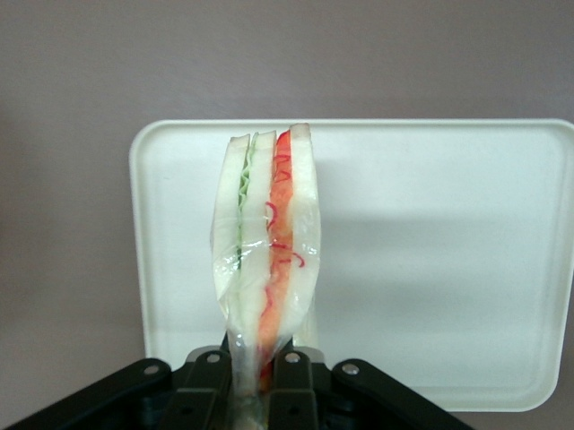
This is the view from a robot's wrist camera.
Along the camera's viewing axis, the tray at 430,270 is 12.3 inches out.
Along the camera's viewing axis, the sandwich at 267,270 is 5.3 inches out.
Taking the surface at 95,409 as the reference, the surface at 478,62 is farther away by 7.5 inches.
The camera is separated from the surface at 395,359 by 12.9 inches.
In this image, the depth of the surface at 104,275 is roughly 12.6 inches.
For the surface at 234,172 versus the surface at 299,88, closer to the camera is the surface at 234,172.
